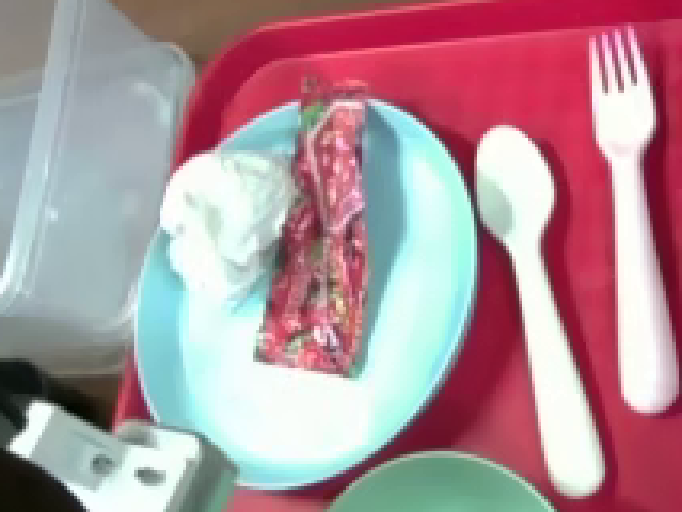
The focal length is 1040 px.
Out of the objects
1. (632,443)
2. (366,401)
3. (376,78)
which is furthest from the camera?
(376,78)

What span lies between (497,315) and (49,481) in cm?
22.5

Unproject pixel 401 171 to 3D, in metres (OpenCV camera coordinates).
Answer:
(0.028, -0.038, 0.479)

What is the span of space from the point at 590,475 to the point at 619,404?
3.0 centimetres

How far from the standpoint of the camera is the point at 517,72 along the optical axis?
0.47 m

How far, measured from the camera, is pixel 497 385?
1.401ft

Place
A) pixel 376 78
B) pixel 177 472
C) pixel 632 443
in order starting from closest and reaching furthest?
pixel 177 472, pixel 632 443, pixel 376 78

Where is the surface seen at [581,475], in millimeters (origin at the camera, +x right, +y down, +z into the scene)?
(92, 84, 388)

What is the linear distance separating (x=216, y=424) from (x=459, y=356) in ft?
0.42

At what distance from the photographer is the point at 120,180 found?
527mm

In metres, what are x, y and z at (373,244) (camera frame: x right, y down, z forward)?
(0.015, -0.004, 0.476)

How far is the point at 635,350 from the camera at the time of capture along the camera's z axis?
1.290ft

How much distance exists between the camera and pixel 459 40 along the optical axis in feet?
1.63

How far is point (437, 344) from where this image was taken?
44.2 cm

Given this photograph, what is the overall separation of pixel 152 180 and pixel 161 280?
0.188 ft

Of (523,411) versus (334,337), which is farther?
(334,337)

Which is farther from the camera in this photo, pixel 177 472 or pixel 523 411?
pixel 523 411

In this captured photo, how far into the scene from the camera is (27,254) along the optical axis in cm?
45.6

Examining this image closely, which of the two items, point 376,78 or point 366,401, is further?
point 376,78

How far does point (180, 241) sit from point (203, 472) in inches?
6.61

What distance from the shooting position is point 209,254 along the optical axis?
1.539 feet

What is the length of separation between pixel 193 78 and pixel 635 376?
0.31 m

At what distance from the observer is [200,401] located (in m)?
0.50
